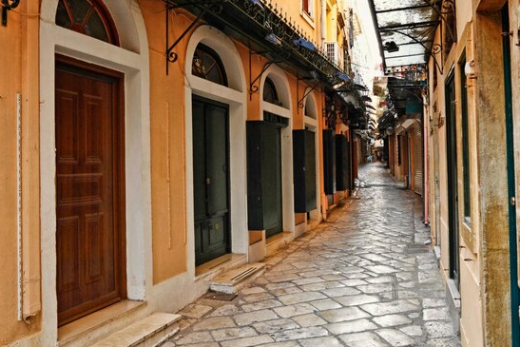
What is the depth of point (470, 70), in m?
3.438
